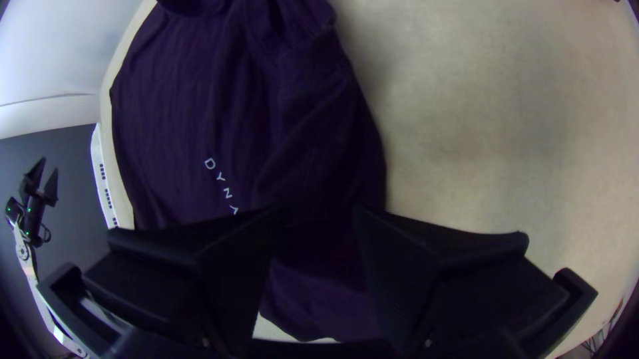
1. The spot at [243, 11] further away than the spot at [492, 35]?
yes
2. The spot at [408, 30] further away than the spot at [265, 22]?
no
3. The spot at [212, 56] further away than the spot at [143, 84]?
no
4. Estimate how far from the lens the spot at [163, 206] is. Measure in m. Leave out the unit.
0.295
